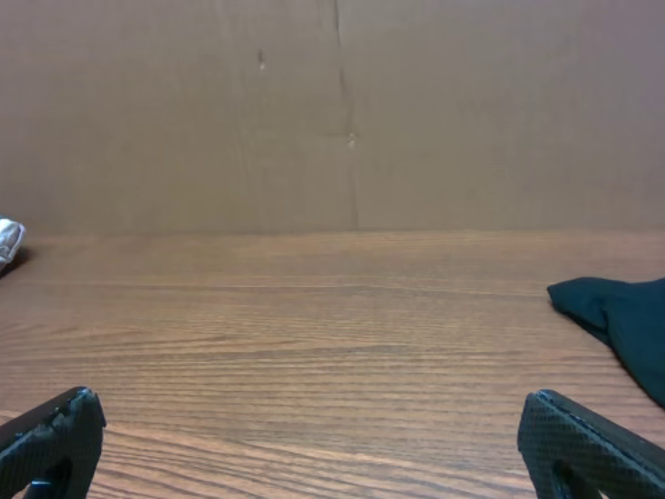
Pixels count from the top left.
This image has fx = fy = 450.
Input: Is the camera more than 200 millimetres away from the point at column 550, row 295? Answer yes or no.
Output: Yes.
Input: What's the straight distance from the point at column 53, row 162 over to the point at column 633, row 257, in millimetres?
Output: ~803 millimetres.
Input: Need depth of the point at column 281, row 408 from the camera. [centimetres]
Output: ~35.1 centimetres.
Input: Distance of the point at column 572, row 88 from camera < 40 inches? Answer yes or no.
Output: Yes.
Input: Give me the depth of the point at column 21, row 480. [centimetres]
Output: ~6.8 centimetres.
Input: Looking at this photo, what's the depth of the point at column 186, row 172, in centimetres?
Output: ~64.8 centimetres.
